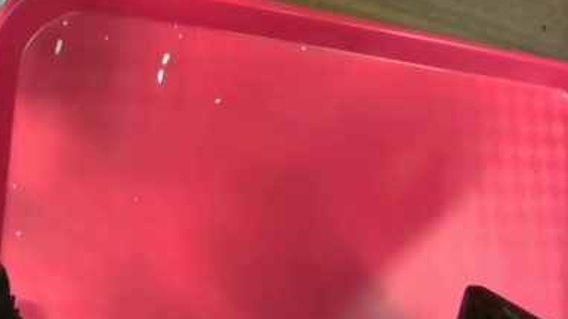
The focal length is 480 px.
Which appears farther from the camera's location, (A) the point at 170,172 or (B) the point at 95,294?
(A) the point at 170,172

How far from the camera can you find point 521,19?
35.8 cm

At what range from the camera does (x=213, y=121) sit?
240 mm

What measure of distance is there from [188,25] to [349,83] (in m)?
0.10

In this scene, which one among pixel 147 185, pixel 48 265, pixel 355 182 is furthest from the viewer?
pixel 355 182

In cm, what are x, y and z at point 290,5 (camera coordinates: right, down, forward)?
(0.3, -8.2, 25.4)

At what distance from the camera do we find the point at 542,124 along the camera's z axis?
13.78 inches

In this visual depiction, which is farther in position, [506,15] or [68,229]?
[506,15]

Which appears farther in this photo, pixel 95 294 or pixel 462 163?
pixel 462 163

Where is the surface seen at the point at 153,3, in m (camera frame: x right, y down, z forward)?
(-0.064, -0.075, 0.224)

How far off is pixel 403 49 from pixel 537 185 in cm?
13.9

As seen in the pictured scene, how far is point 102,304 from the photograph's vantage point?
208mm

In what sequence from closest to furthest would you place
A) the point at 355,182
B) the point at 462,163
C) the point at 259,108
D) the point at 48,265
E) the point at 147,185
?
the point at 48,265
the point at 147,185
the point at 259,108
the point at 355,182
the point at 462,163

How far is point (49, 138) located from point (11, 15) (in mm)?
55

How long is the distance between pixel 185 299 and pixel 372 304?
0.11m

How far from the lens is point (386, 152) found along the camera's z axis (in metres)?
0.29

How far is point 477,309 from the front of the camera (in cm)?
9.2

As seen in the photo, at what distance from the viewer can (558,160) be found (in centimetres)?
35.4

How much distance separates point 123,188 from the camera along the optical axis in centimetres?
21.7

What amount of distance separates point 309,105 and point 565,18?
243mm

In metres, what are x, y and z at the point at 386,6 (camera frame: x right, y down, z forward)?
(0.063, -0.096, 0.303)

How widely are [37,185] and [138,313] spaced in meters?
0.07

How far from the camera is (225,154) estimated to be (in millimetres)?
241
